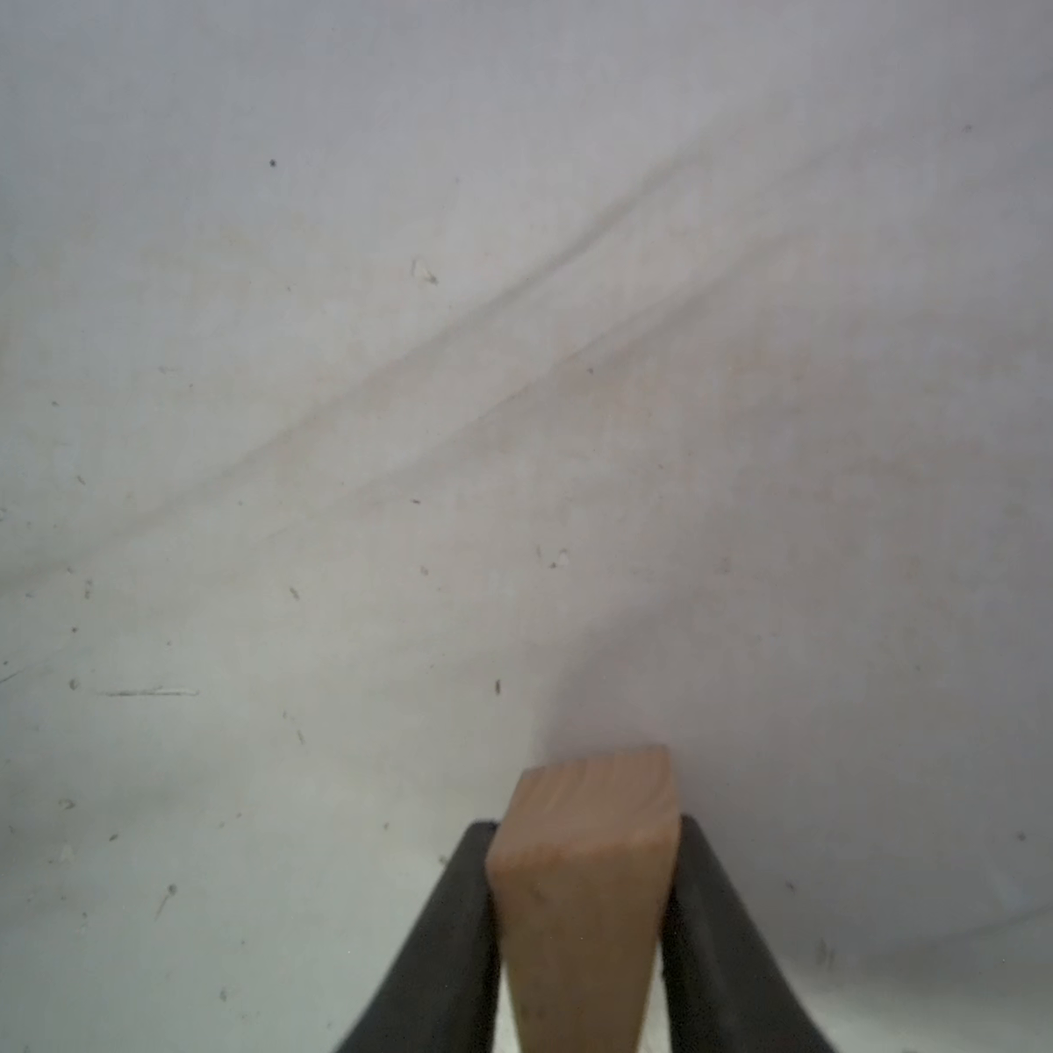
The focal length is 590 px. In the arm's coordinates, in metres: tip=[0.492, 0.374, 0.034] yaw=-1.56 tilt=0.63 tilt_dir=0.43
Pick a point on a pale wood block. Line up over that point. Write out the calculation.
Pale wood block: pixel (583, 849)
Going straight down, the gripper lands at: (580, 854)
Error right in the image ≈ 0.005 m
Error up in the image ≈ 0.007 m
Image right, in the arm's axes = (cos(yaw), sin(yaw)) = (cos(-1.56), sin(-1.56)) = (0.011, -1.000)
Image up, in the arm's axes = (-sin(yaw), cos(yaw)) = (1.000, 0.011)
Move = error right × image right + error up × image up = 0.005 × (0.011, -1.000) + 0.007 × (1.000, 0.011) = (0.007, -0.005) m
New position = tip + move = (0.492, 0.374) + (0.007, -0.005) = (0.499, 0.369) m
Distance to move = √(0.007² + (-0.005)²) = 0.009 m
Lined up already (within 0.02 m)? 0.009 < 0.02, so yes
